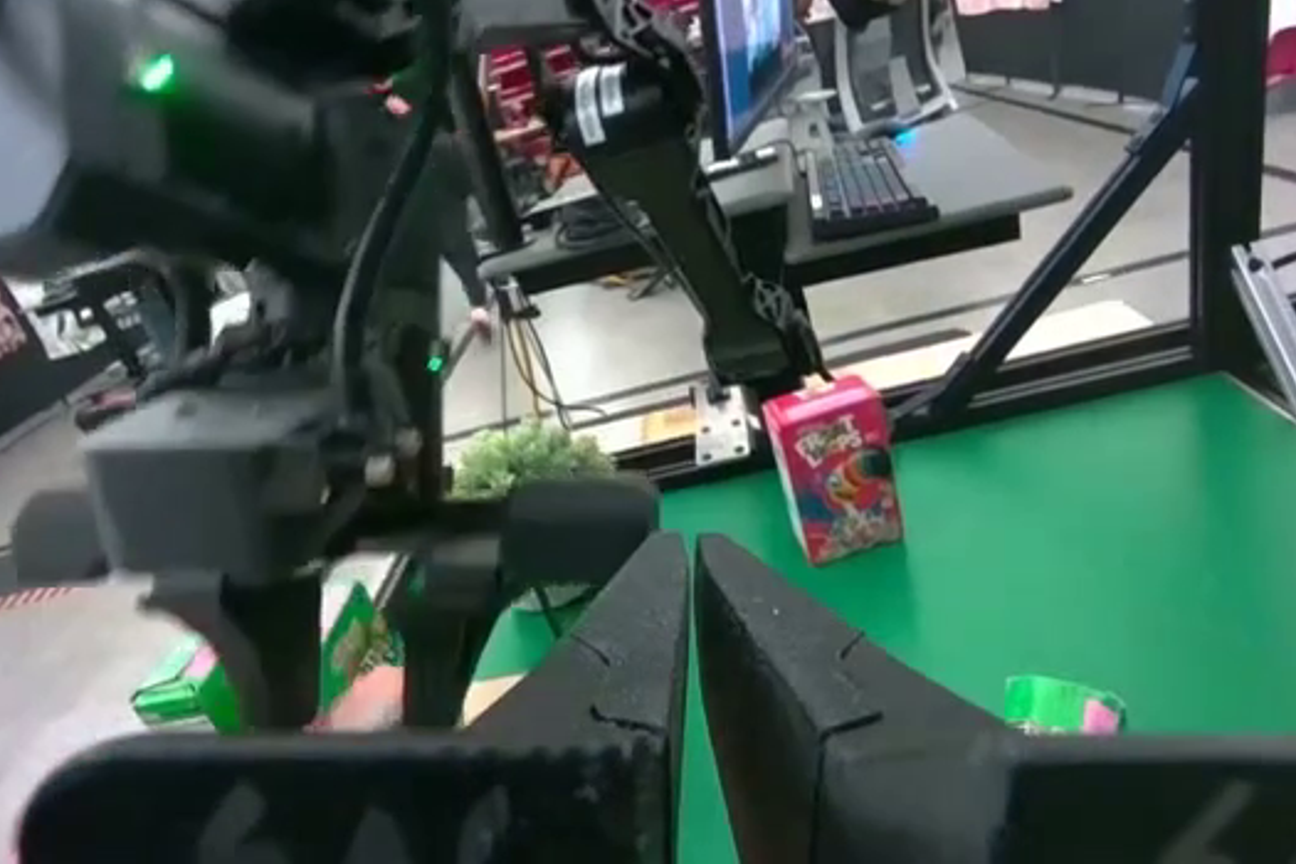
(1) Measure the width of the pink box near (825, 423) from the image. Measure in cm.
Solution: 7.7 centimetres
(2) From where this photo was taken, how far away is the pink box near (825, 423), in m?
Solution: 0.541 metres
